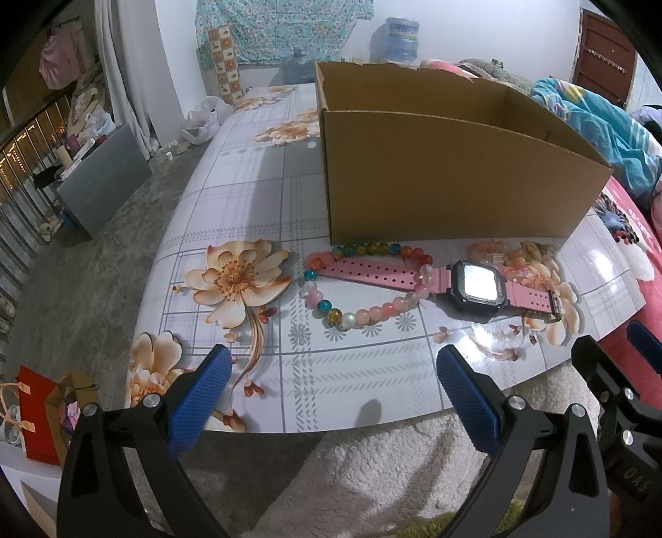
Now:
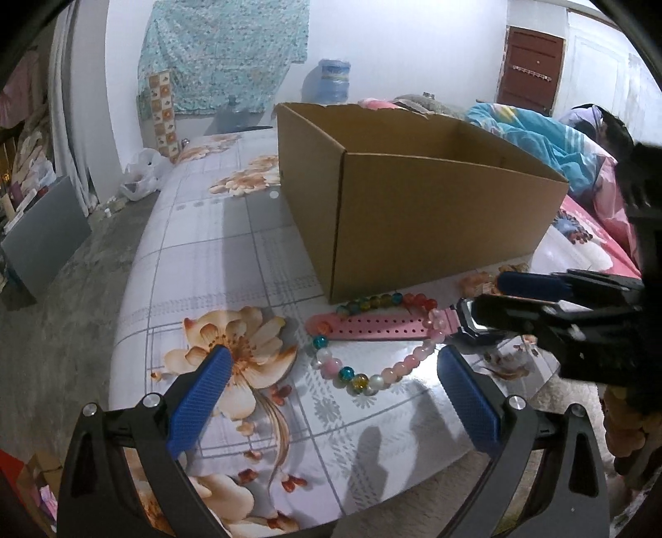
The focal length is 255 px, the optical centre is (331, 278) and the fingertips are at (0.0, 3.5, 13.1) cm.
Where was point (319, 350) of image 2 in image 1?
[306, 282]
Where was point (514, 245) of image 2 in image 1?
[542, 222]
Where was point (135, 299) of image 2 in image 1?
[174, 229]
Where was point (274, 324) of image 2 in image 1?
[279, 256]
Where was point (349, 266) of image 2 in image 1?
[346, 212]
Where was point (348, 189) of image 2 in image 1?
[330, 141]
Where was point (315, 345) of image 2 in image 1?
[305, 277]
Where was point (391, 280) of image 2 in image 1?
[394, 232]
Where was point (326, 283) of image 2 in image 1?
[328, 225]
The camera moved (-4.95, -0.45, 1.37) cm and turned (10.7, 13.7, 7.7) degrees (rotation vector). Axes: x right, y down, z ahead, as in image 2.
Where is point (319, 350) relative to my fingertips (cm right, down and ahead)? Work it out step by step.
In image 1: (306, 282)
Lens distortion: small
With the camera's turn undone = (306, 282) rotated by (-10.7, -13.7, -7.7) degrees = (245, 340)
Parallax in x = 245 − 319 = -74 px
Pixels from centre = 245 − 331 = -86 px
Depth = (focal length × move right − pixels from centre × move ahead) / parallax = (255 × (-4.95) − (-86) × 1.37) / (-74) = (-1262.25 − (-117.82)) / (-74) = -1144.43 / (-74) = 15.5 cm
Right of the camera ≈ -0.7 cm
Down from the camera ≈ 4.5 cm
Offset = (right, down, depth) − fingertips = (-0.7, 4.5, 15.5) − (0.0, 3.5, 13.1) = (-0.7, 1.0, 2.4) cm
If I closed now, would that point be between the fingertips? no
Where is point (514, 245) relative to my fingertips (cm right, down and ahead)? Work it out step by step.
In image 1: (542, 222)
Lens distortion: too large to triangulate
Estimated depth ≈ 22.7 cm
Right of the camera ≈ 20.3 cm
Down from the camera ≈ -3.7 cm
Offset = (right, down, depth) − fingertips = (20.3, -3.7, 22.7) − (0.0, 3.5, 13.1) = (20.3, -7.2, 9.6) cm
If I closed now, would that point be between the fingertips? no
